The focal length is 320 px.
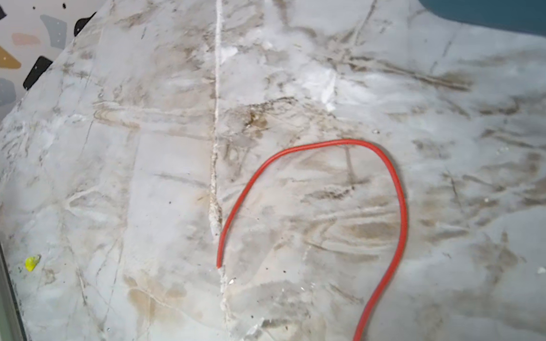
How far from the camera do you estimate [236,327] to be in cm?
18.4

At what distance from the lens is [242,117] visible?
0.255 metres

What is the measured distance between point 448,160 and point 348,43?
0.111m

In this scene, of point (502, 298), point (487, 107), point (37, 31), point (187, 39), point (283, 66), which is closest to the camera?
point (502, 298)

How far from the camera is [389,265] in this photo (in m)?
0.173

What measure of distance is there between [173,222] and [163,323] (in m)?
0.066

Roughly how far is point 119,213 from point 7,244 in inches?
5.68

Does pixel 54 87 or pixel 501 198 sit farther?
pixel 54 87

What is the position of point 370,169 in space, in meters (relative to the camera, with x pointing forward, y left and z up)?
(0.201, -0.057, 0.000)

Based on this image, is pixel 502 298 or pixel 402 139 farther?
pixel 402 139

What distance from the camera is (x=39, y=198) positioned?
30.3cm

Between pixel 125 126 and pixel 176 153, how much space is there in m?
0.079

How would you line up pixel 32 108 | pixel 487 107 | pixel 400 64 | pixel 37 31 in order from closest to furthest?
pixel 487 107, pixel 400 64, pixel 32 108, pixel 37 31

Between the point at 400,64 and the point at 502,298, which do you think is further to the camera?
the point at 400,64

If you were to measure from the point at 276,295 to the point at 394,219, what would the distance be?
7.8 cm

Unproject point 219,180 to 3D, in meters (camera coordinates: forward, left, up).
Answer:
(0.236, 0.040, -0.007)

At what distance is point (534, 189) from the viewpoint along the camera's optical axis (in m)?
0.169

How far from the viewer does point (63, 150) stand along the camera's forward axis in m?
0.323

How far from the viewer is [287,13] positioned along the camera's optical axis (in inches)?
11.34

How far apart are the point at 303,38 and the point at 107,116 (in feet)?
0.672

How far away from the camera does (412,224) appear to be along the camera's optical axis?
179 millimetres

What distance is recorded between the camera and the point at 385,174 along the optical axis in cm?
19.6

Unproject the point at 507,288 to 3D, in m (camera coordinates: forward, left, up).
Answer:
(0.154, -0.106, -0.051)
